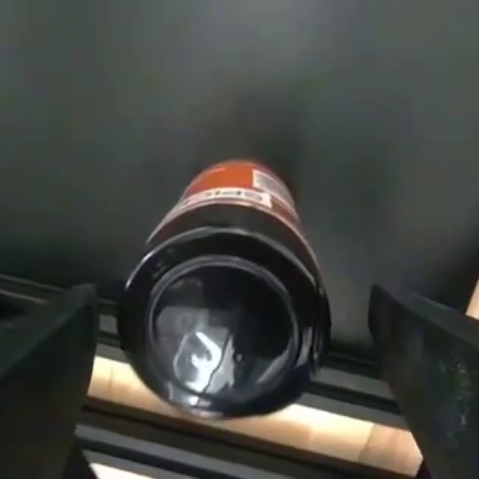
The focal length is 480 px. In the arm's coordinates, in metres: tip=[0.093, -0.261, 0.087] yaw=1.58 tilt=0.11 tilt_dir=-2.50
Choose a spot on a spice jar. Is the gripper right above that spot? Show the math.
Spice jar: at (230, 210)
Going straight down, the gripper lands at: (237, 302)
Offset right in the picture ≈ -0.002 m
Offset up in the picture ≈ 0.021 m
Picture right, in the arm's axes = (cos(yaw), sin(yaw)) = (cos(1.58), sin(1.58)) = (-0.009, 1.000)
Picture up, in the arm's axes = (-sin(yaw), cos(yaw)) = (-1.000, -0.009)
Move = offset right * picture right + offset up * picture up = -0.002 * (-0.009, 1.000) + 0.021 * (-1.000, -0.009) = (-0.021, -0.002) m
New position = tip + move = (0.093, -0.261) + (-0.021, -0.002) = (0.072, -0.263) m
Length of the move = sqrt((-0.021)^2 + (-0.002)^2) = 0.021 m
Lined up (within 0.02 m)? 0.021 >= 0.02, so no
